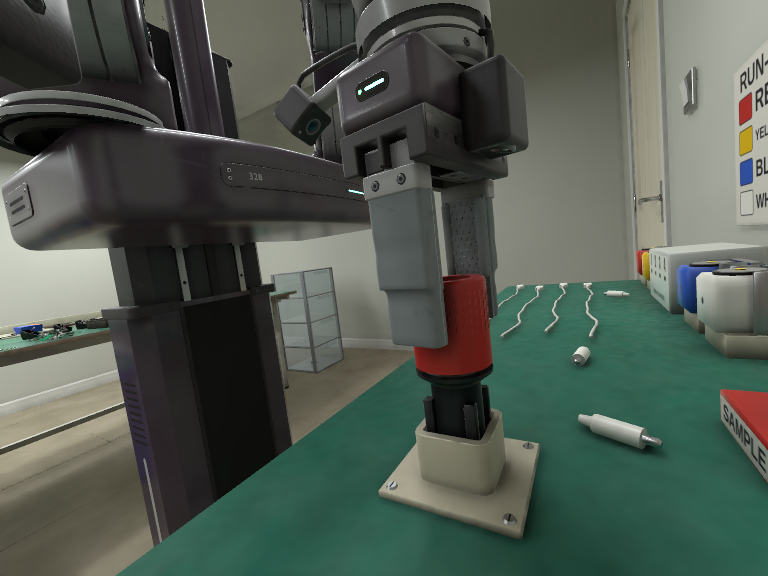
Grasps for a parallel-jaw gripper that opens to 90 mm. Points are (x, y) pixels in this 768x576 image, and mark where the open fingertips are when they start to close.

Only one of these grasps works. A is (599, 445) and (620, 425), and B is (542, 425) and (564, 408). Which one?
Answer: A

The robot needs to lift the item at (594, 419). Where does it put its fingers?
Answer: [[588, 452], [615, 416]]

